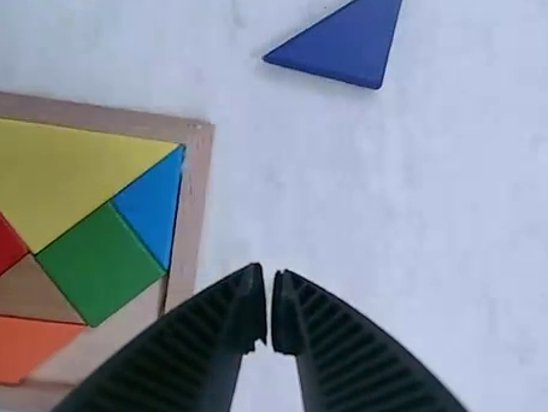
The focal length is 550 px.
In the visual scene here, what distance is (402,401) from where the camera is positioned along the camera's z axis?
87 mm

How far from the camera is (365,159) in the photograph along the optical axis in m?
0.223

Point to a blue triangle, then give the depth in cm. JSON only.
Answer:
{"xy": [347, 34], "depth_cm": 21.8}

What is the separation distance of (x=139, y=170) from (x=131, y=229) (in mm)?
24

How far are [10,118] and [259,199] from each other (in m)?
0.104

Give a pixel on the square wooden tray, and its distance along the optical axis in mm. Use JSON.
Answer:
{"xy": [198, 228], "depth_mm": 223}

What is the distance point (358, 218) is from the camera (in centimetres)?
22.5

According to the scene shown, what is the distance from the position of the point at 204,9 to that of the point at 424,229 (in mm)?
127

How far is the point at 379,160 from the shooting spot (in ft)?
0.733

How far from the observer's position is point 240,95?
221 mm

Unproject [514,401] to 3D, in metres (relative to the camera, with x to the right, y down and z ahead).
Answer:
(0.102, 0.083, 0.233)

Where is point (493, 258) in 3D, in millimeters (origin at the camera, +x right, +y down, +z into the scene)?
(91, 22, 228)

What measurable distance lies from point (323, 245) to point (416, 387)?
0.136 metres

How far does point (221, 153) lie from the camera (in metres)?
0.222

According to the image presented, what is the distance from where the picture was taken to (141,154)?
0.724ft

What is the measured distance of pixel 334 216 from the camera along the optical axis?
0.736 ft

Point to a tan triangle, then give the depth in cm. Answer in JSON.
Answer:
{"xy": [22, 293], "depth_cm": 22.0}
